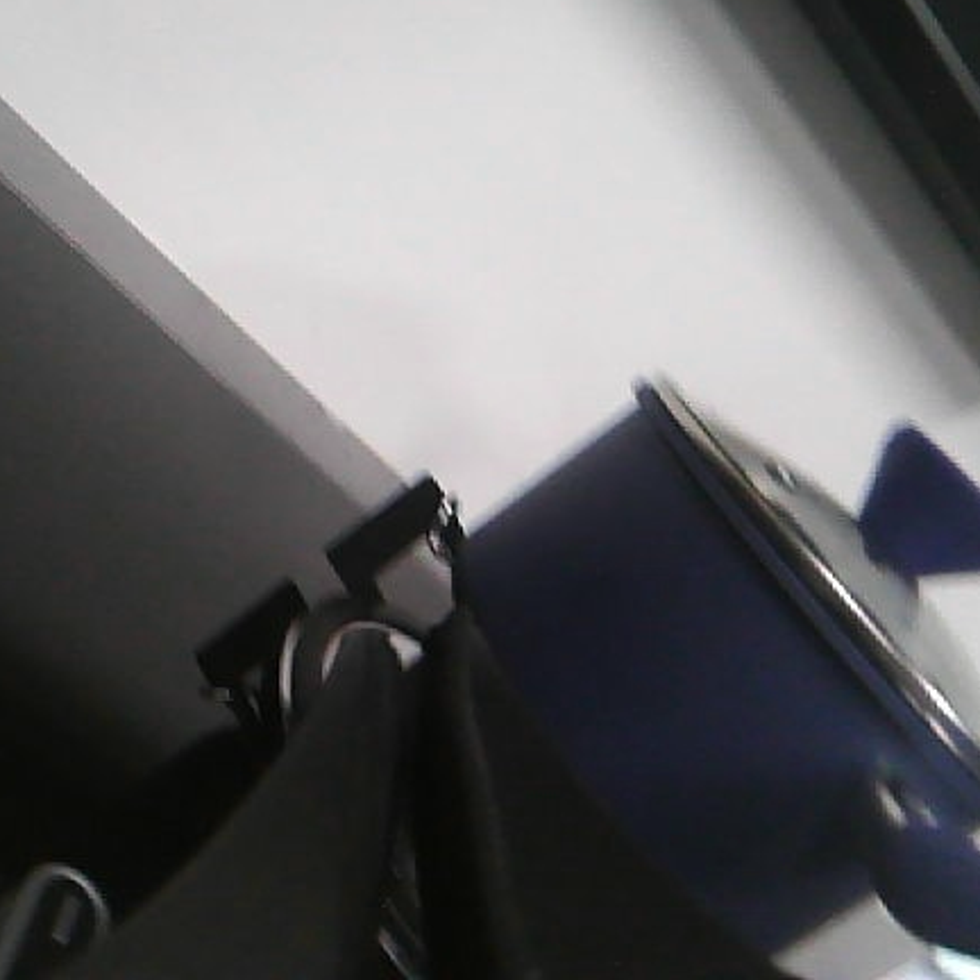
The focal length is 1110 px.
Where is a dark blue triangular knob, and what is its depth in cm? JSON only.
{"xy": [942, 511], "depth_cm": 32.5}
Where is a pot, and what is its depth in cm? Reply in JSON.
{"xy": [665, 674], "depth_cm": 28.2}
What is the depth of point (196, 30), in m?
0.51
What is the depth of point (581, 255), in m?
0.58
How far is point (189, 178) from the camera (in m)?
0.54
